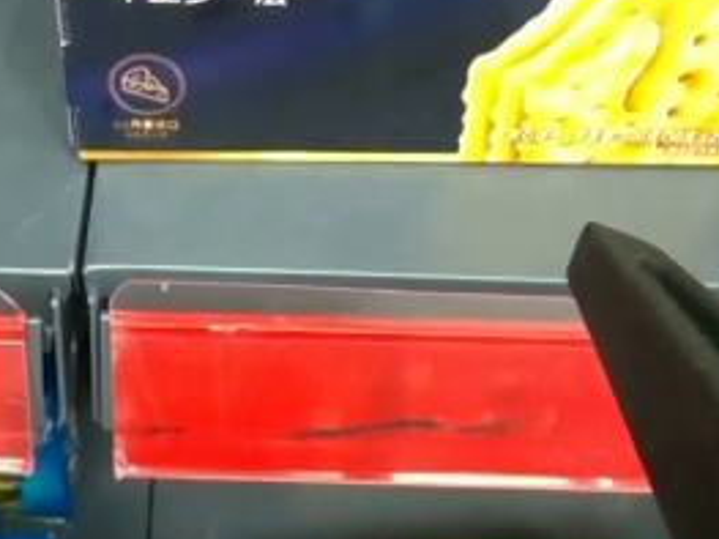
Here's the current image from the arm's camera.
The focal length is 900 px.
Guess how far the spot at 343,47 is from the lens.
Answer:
approx. 20.0 cm
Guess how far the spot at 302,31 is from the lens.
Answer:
approx. 19.4 cm
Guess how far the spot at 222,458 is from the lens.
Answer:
approx. 20.5 cm
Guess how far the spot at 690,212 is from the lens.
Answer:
approx. 23.3 cm
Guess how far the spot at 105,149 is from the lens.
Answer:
approx. 21.1 cm
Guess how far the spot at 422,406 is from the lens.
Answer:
approx. 20.7 cm
